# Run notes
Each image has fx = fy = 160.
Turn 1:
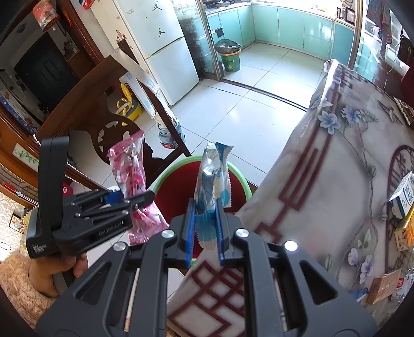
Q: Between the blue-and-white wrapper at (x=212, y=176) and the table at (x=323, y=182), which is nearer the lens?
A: the blue-and-white wrapper
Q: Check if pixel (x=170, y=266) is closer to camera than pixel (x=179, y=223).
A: yes
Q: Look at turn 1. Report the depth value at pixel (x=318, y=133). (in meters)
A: 0.255 m
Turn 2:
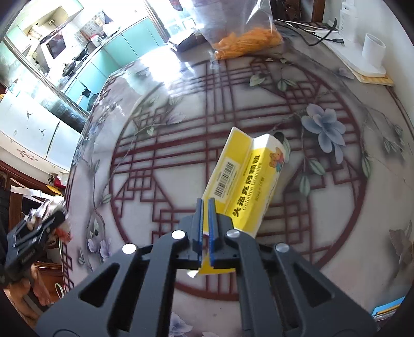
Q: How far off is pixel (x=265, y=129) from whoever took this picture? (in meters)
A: 0.200 m
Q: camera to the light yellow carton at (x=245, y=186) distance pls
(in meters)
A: 0.139 m
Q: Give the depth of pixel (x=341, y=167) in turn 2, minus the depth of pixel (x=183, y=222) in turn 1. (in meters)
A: 0.055 m
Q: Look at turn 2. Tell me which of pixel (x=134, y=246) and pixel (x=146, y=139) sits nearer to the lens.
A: pixel (x=134, y=246)
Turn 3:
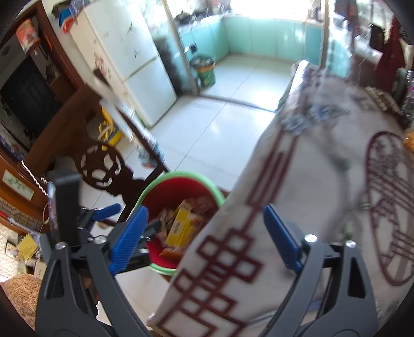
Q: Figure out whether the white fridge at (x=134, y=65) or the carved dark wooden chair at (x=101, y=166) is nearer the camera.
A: the carved dark wooden chair
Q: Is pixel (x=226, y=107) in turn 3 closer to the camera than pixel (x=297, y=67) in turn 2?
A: no
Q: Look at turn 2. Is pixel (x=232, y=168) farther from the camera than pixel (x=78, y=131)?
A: no
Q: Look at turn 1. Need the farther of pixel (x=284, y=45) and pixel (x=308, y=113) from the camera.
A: pixel (x=284, y=45)
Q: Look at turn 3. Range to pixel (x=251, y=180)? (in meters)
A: 0.265 m
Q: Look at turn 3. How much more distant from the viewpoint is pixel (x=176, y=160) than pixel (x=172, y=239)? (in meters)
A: 0.894 m
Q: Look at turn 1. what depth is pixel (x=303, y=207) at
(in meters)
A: 0.204 m
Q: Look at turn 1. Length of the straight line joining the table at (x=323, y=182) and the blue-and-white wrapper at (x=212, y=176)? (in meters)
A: 0.216 m
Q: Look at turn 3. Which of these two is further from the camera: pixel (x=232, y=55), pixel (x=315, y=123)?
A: pixel (x=232, y=55)
